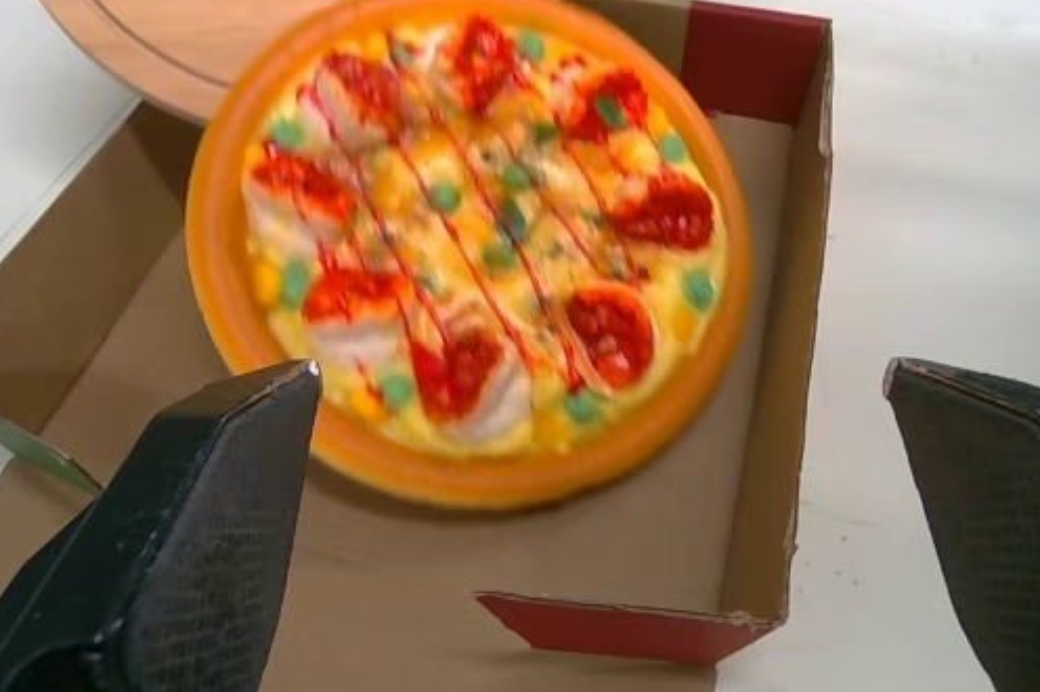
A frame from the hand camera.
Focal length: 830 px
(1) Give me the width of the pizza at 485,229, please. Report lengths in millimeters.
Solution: 140 millimeters
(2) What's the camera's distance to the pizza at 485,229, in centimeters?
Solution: 25.0 centimeters
